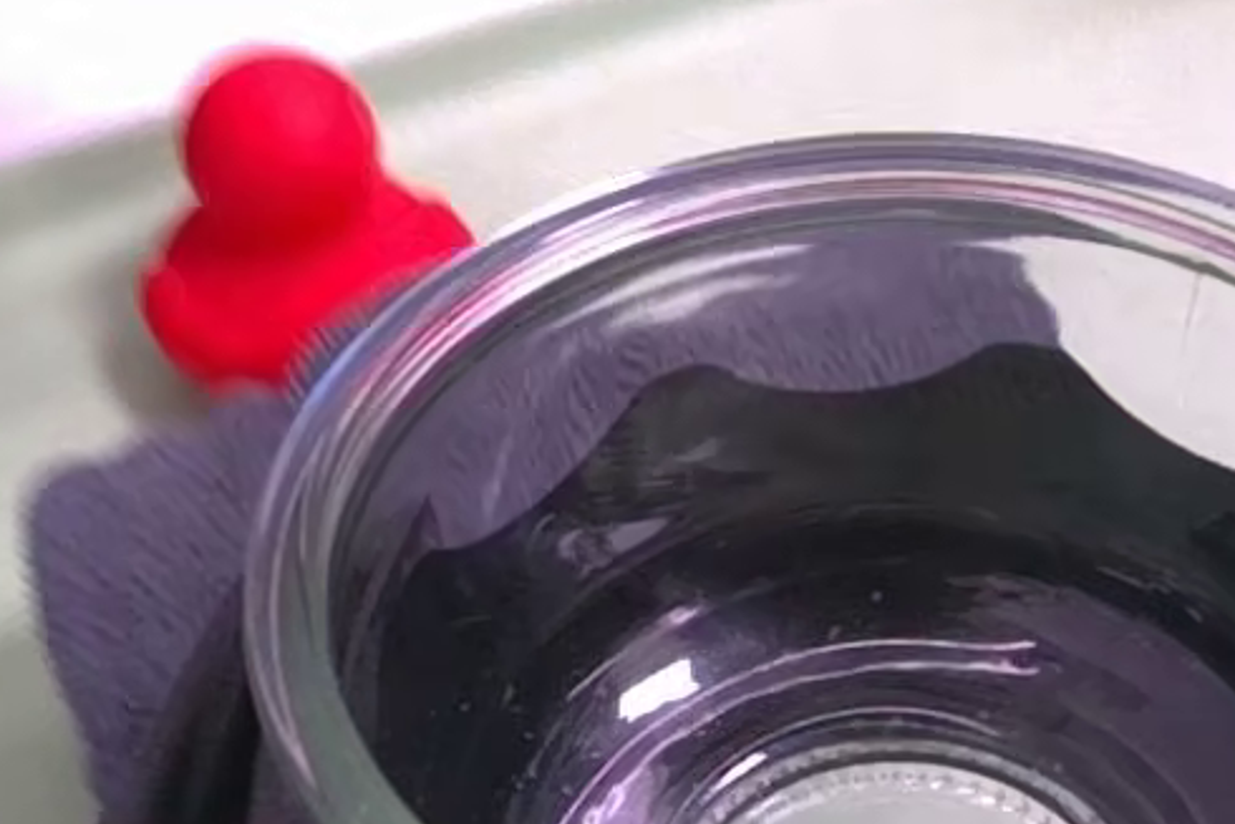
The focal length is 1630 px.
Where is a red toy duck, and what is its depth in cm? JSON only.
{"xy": [308, 228], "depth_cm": 21.9}
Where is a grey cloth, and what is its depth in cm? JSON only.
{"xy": [890, 303], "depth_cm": 12.7}
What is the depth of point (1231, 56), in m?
0.32
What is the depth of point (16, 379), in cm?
23.1
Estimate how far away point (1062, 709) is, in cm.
13.5
